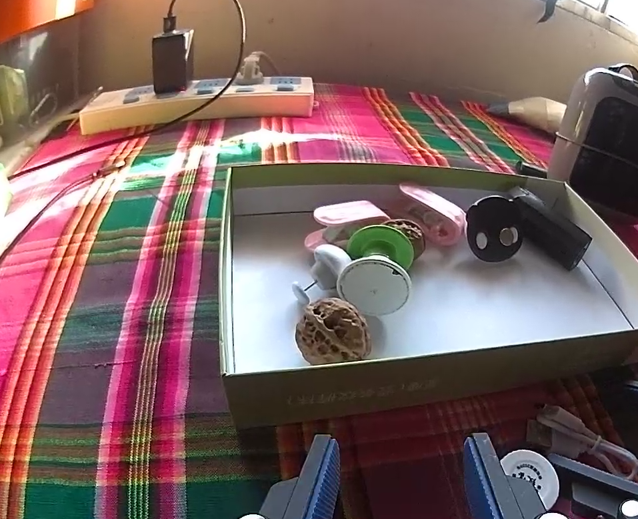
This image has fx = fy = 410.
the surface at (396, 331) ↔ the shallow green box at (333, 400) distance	6.0cm
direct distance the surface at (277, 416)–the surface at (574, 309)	18.5cm
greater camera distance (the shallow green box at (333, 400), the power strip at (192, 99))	the power strip
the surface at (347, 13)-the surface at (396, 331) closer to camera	the surface at (396, 331)
